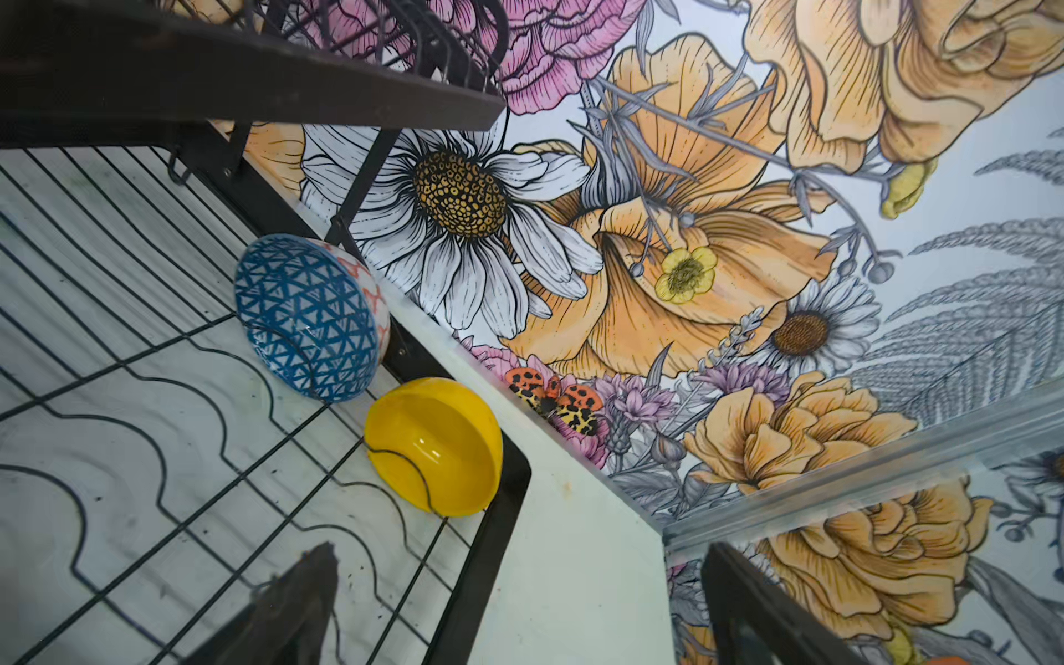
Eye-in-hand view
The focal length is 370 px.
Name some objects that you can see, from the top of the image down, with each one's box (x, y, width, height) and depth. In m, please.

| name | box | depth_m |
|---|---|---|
| blue patterned bowl | [234, 234, 152, 169] | 0.284 |
| yellow bowl | [365, 377, 137, 140] | 0.302 |

